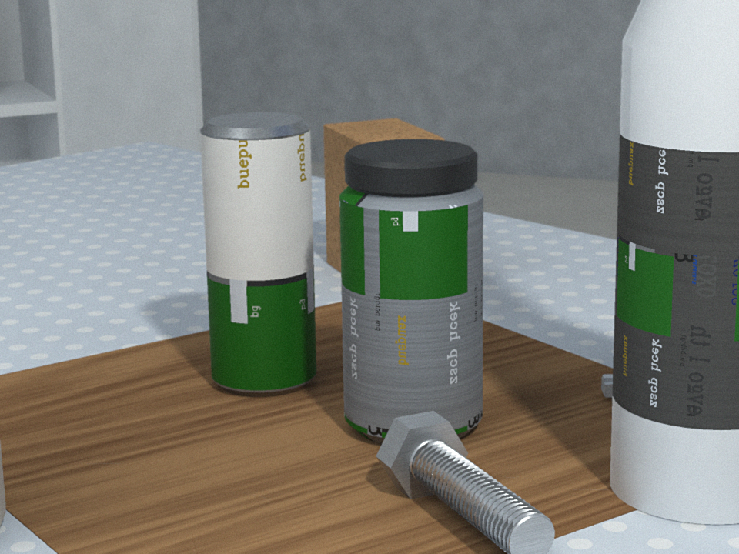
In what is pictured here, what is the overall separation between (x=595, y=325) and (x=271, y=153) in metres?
0.238

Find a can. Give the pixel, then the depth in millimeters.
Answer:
(259, 252), 740 millimeters

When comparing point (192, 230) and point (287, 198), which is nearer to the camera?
point (287, 198)

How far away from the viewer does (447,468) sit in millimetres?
615

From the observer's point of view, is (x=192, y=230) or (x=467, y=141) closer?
(x=192, y=230)

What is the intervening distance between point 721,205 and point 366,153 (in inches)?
6.70

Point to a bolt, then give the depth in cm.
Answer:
(463, 486), 60.1 cm

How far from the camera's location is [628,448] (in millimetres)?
629

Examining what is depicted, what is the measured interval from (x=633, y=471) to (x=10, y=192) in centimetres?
72.8

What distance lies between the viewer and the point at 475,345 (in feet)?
2.281

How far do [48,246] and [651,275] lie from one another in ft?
1.850

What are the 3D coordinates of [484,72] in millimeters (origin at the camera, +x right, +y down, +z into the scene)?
(327, -581, 4409)

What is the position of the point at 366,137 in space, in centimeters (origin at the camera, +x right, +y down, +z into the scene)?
(-0.2, -8.4, 93.4)

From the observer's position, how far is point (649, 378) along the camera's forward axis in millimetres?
612

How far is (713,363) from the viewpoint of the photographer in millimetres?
597

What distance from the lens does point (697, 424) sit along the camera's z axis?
60.5 cm

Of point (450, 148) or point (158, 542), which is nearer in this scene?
point (158, 542)

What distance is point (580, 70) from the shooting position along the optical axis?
4305mm

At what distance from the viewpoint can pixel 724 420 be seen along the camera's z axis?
603mm
